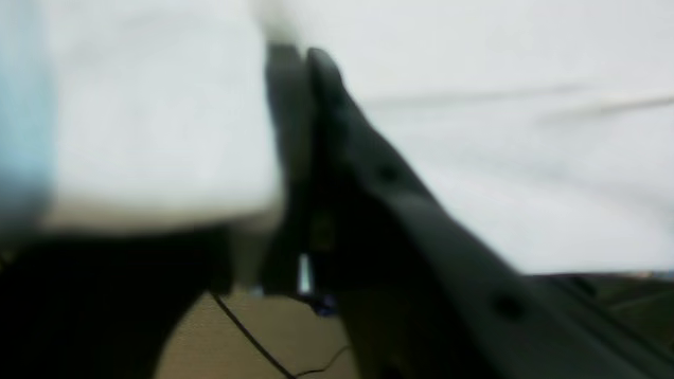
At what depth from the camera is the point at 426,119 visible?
0.491ft

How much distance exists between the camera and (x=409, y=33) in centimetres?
14.2

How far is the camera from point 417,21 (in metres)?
0.142

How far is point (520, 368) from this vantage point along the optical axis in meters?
0.063

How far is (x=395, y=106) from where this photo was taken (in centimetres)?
14.5

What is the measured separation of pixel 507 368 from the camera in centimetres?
6.2

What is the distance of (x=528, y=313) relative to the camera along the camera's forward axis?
0.069 meters

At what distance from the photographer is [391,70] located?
0.142 m
